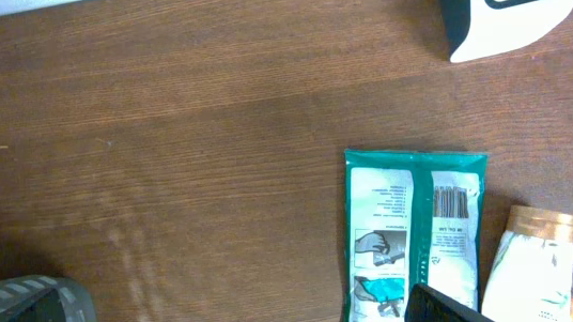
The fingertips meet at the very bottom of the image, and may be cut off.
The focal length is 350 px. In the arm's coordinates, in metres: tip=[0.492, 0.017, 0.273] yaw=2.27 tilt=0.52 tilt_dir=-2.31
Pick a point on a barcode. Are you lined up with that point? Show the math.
Barcode: at (448, 195)
Where the gripper would land: (256, 232)
Offset right in the image ~ 0.192 m
Offset up in the image ~ 0.041 m
Image right, in the arm's axes = (cos(yaw), sin(yaw)) = (cos(2.27), sin(2.27)) = (-0.644, 0.765)
Image up, in the arm's axes = (-sin(yaw), cos(yaw)) = (-0.765, -0.644)
Move = offset right * image right + offset up * image up = 0.192 * (-0.644, 0.765) + 0.041 * (-0.765, -0.644) = (-0.155, 0.120) m
Goal = tip + move = (0.492, 0.017) + (-0.155, 0.120) = (0.337, 0.137) m
Length of the move = sqrt((-0.155)**2 + 0.120**2) = 0.196 m
Lined up (within 0.02 m)? 0.196 >= 0.02, so no
